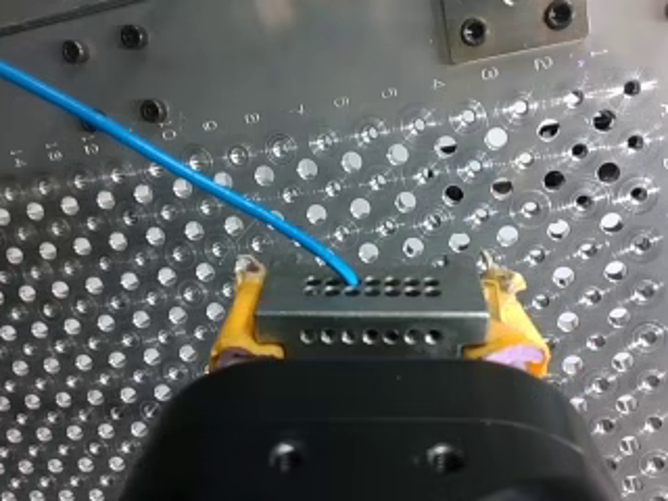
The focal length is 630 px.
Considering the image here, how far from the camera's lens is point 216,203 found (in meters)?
0.290

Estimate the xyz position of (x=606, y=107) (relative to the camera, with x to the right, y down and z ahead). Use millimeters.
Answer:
(111, -58, 253)

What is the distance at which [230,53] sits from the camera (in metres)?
0.270

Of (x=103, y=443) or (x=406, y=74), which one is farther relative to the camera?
(x=103, y=443)

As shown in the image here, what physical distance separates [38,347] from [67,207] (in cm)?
8.1

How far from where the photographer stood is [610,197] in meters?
0.262

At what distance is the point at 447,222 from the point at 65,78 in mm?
182

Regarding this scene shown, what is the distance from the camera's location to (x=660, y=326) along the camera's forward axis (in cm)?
27.2

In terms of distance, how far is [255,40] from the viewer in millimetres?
266

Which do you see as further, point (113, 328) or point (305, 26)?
point (113, 328)

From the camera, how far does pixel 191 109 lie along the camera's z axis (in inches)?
11.06

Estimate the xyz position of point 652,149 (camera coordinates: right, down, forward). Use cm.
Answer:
(13.0, -4.2, 25.2)

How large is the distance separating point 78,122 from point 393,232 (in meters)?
0.152

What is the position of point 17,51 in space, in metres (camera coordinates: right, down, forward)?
(-0.141, -0.089, 0.295)

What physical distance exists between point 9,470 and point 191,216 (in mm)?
201

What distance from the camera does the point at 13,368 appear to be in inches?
13.70

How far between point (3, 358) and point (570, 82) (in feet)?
1.034

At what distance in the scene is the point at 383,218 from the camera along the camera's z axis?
27.8 centimetres

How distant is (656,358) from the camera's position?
0.907 feet

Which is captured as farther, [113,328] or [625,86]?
[113,328]

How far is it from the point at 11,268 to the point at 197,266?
0.331 ft
